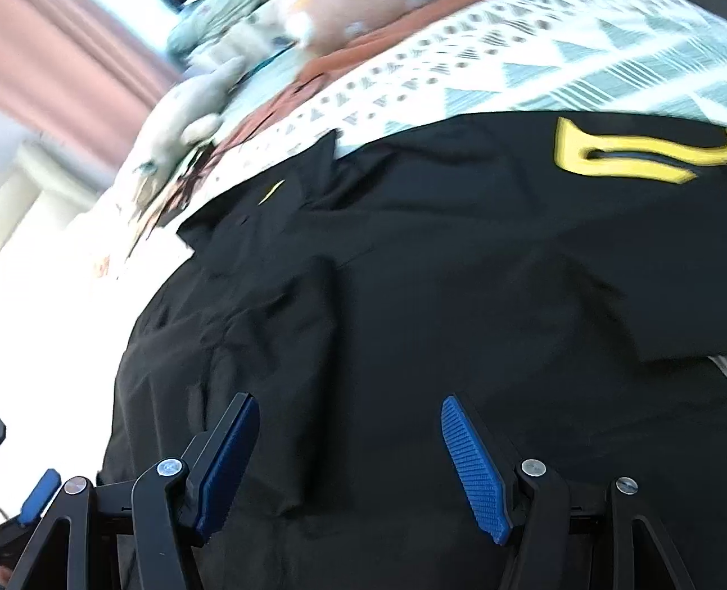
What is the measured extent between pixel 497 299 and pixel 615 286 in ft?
0.217

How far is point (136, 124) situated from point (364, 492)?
157.7cm

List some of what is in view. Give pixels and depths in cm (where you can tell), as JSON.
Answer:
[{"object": "yellow emblem", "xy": [646, 169]}, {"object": "patterned bedspread", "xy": [568, 64], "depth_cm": 25.8}]

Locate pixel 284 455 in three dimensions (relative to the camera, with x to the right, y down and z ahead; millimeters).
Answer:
(-48, 98, 192)

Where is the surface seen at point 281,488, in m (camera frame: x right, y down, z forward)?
(-0.049, 0.118, 0.183)

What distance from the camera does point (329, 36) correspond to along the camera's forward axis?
0.596 meters

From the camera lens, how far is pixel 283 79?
0.757 m

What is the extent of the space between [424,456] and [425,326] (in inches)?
2.84

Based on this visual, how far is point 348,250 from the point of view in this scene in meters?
0.264

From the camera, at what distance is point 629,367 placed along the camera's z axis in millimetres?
118

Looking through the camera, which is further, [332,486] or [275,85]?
[275,85]

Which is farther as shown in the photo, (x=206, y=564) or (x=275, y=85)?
(x=275, y=85)

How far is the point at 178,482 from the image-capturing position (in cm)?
6.4

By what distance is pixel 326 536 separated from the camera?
0.156 meters

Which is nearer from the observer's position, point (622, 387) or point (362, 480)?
point (622, 387)

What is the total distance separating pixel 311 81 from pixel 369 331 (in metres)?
0.583

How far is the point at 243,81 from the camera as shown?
1017 millimetres

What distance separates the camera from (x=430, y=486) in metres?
0.146
